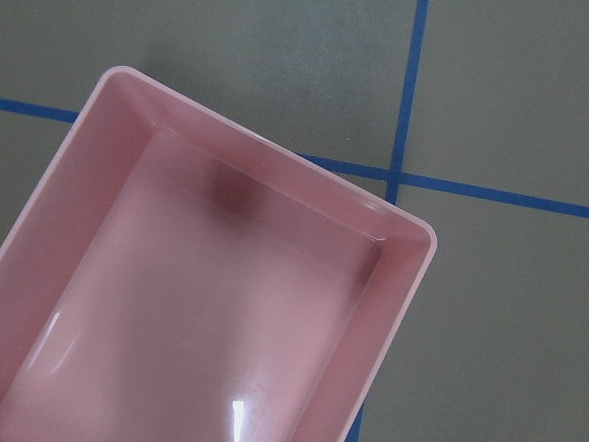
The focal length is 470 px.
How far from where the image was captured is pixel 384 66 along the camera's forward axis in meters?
0.420

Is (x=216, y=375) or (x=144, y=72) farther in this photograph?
(x=144, y=72)

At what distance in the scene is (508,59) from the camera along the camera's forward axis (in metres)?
0.425

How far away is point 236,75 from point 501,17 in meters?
0.248

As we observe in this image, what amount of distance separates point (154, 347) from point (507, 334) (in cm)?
29.6

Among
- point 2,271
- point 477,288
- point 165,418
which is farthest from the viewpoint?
point 477,288

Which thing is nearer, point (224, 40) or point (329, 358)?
point (329, 358)

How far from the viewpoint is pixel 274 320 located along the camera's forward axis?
38.8cm

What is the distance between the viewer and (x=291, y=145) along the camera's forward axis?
409mm

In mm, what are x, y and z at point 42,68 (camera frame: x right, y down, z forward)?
(-219, -132, 408)

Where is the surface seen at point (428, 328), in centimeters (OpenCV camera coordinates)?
(11.4, 9.2, 39.7)

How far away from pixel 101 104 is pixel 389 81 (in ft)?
0.796

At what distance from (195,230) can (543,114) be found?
326mm

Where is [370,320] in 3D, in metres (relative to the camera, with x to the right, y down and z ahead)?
(0.056, 0.074, 0.345)

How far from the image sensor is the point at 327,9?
16.69 inches

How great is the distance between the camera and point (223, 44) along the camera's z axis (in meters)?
0.416

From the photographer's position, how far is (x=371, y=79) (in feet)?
1.374

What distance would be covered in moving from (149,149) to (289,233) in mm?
137

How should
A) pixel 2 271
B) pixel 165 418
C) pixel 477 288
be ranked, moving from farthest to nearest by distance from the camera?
pixel 477 288, pixel 165 418, pixel 2 271

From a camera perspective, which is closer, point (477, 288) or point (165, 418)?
point (165, 418)

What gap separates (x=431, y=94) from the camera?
0.419m

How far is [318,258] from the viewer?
39.4 centimetres

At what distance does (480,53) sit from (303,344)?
303 mm
